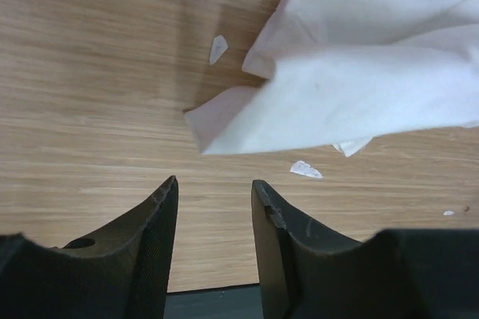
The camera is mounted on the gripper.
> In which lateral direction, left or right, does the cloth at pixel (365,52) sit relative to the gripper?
right
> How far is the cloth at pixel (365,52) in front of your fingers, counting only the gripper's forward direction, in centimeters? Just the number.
5.0
